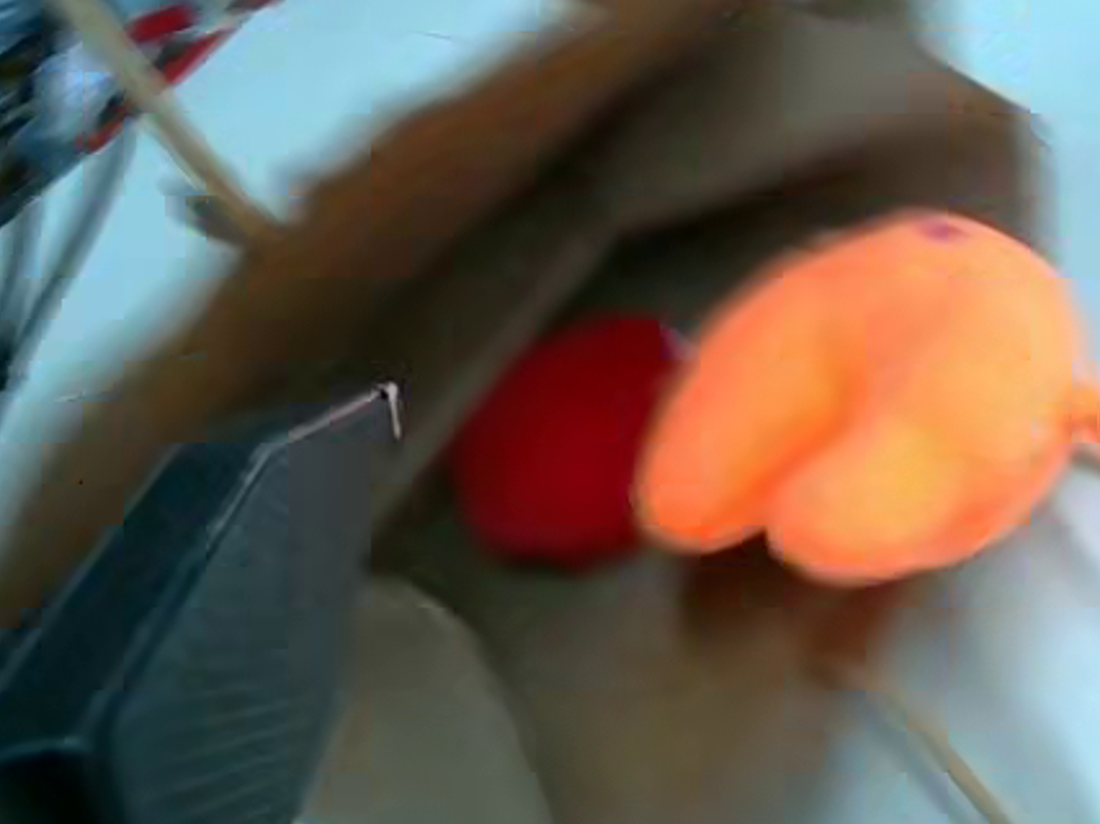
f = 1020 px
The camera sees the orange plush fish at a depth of 19 centimeters.
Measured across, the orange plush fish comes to 9 centimeters.
